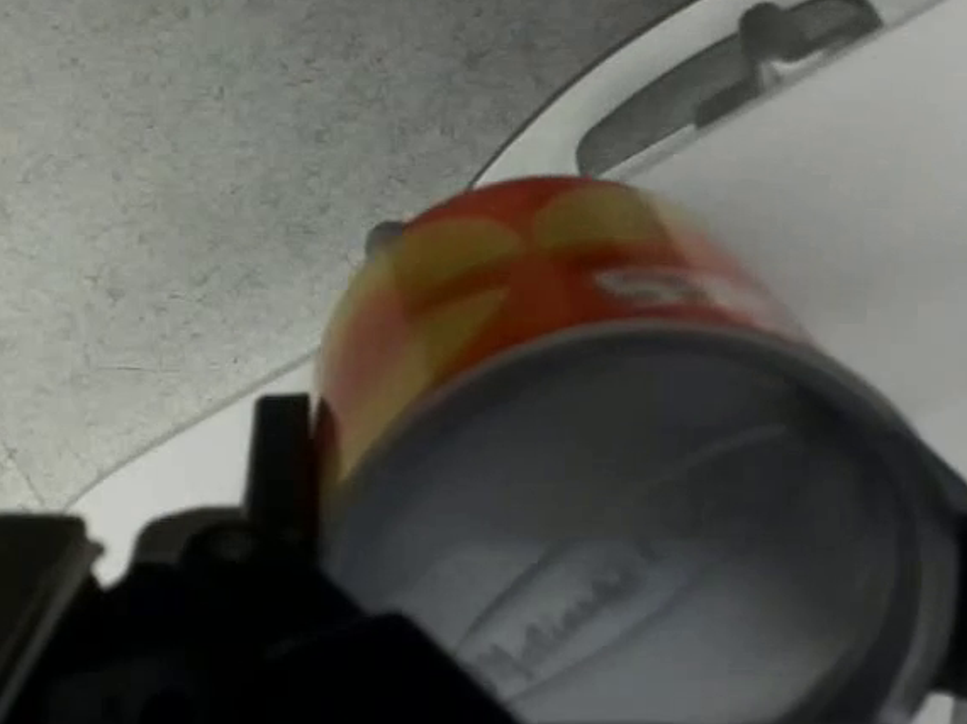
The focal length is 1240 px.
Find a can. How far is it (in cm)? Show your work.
Location: (645, 506)
Edges: (317, 446), (935, 461)
Apparent size = √((935 - 317)² + (461 - 446)²) = 618 px
True size ≈ 6.8 cm
Depth = focal length × true size / apparent size = 1240 × 6.8 / 618 = 13.6 cm
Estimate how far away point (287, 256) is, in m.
0.664
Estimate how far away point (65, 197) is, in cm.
68.6
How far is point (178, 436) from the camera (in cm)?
20.6
